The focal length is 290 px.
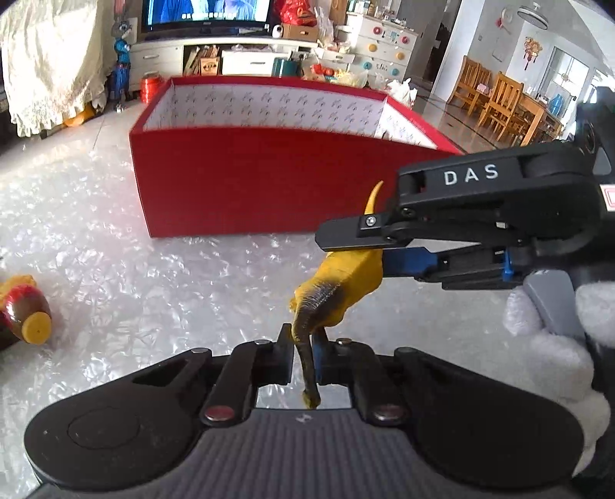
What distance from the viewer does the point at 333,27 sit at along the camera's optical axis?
5.581 feet

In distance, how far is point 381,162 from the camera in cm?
22.7

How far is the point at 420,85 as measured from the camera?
3.25 m

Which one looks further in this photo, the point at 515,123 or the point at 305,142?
the point at 515,123

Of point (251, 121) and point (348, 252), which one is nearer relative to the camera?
point (348, 252)

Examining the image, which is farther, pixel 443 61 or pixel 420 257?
pixel 443 61

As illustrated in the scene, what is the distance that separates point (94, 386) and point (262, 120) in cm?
34.2

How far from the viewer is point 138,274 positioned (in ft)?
0.67

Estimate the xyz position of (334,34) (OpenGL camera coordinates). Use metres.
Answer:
(0.263, 1.894, -1.823)

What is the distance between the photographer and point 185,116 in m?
0.30

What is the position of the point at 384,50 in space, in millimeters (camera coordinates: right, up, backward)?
(698, 1798, -1879)

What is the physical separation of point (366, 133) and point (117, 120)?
5.140 ft

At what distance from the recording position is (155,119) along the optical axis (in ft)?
0.69

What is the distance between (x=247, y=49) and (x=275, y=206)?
6.820 feet

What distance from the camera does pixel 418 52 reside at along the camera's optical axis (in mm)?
3162

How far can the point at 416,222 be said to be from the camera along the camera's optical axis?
11.6 centimetres

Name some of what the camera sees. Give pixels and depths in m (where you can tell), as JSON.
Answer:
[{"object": "yellow toy dinosaur", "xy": [342, 284]}, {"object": "red box", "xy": [250, 184], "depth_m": 0.220}]

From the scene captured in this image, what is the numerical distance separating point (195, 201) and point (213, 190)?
1.8 cm
